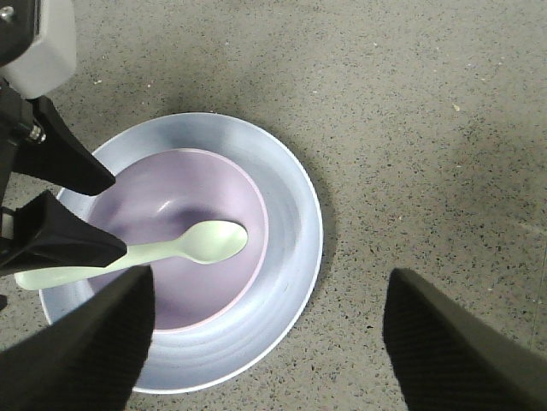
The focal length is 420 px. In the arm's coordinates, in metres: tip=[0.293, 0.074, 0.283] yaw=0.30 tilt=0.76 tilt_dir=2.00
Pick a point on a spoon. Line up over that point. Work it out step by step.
Spoon: pixel (209, 241)
Going straight down, the gripper lands at: (302, 334)
Offset right in the image ≈ -0.071 m
Offset up in the image ≈ 0.067 m
Image right, in the arm's axes = (cos(yaw), sin(yaw)) = (cos(0.30), sin(0.30)) = (0.955, 0.296)
Image up, in the arm's axes = (-sin(yaw), cos(yaw)) = (-0.296, 0.955)
Move = offset right * image right + offset up * image up = -0.071 * (0.955, 0.296) + 0.067 * (-0.296, 0.955) = (-0.088, 0.043) m
New position = tip + move = (0.293, 0.074) + (-0.088, 0.043) = (0.205, 0.117) m
Distance to move = sqrt((-0.088)^2 + 0.043^2) = 0.098 m
Lined up to begin with (within 0.02 m)? 0.098 >= 0.02, so no
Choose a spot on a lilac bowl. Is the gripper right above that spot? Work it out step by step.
Lilac bowl: pixel (172, 190)
Going straight down, the gripper lands at: (302, 334)
Offset right in the image ≈ -0.106 m
Offset up in the image ≈ 0.111 m
Image right, in the arm's axes = (cos(yaw), sin(yaw)) = (cos(0.30), sin(0.30)) = (0.955, 0.296)
Image up, in the arm's axes = (-sin(yaw), cos(yaw)) = (-0.296, 0.955)
Move = offset right * image right + offset up * image up = -0.106 * (0.955, 0.296) + 0.111 * (-0.296, 0.955) = (-0.134, 0.075) m
New position = tip + move = (0.293, 0.074) + (-0.134, 0.075) = (0.159, 0.149) m
Distance to move = sqrt((-0.134)^2 + 0.075^2) = 0.154 m
Lined up (within 0.02 m)? 0.154 >= 0.02, so no
